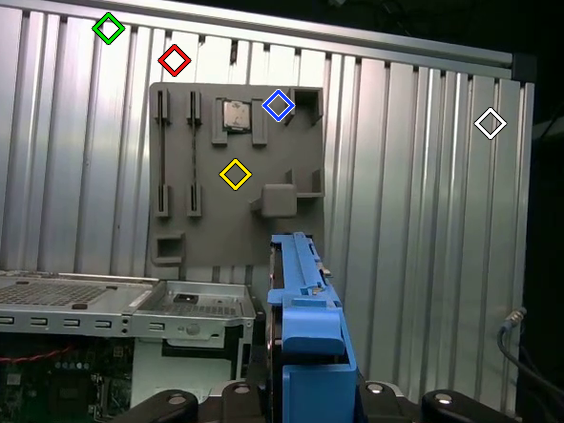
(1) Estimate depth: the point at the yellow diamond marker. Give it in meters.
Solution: approximately 0.452 metres
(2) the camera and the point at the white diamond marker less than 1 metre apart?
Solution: yep
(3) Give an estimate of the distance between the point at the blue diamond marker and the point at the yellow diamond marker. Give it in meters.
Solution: approximately 0.099 metres
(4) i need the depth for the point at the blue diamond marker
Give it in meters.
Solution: approximately 0.462 metres
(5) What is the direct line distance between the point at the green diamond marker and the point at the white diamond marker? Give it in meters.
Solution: approximately 0.503 metres
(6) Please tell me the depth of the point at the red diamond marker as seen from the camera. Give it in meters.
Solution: approximately 0.456 metres
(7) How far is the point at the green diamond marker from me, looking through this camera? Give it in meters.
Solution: approximately 0.446 metres
